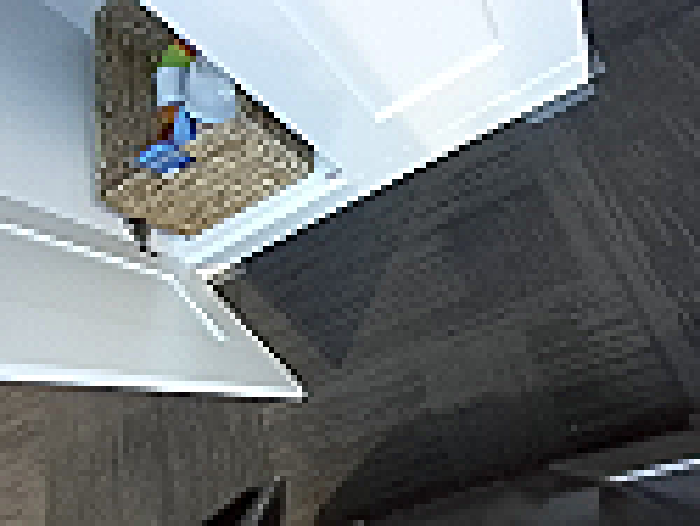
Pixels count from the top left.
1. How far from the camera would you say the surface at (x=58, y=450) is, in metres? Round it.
1.11 m
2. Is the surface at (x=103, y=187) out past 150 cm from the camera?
nope
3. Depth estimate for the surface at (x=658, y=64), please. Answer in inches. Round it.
28 in
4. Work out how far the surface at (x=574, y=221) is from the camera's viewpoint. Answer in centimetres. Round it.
71 cm
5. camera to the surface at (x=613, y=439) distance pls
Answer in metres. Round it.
0.62 m
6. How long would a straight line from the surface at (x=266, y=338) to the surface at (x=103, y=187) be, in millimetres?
394 mm
